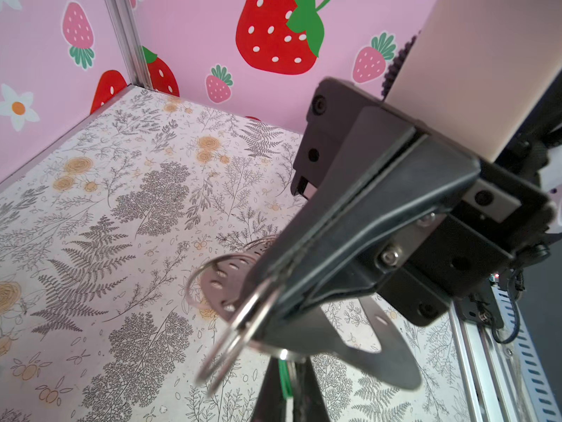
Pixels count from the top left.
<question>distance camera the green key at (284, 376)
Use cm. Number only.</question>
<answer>7</answer>
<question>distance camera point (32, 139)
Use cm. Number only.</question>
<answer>44</answer>
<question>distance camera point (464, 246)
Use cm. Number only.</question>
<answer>9</answer>
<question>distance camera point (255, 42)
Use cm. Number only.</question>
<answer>53</answer>
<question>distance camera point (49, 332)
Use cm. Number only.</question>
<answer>27</answer>
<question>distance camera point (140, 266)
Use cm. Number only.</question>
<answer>33</answer>
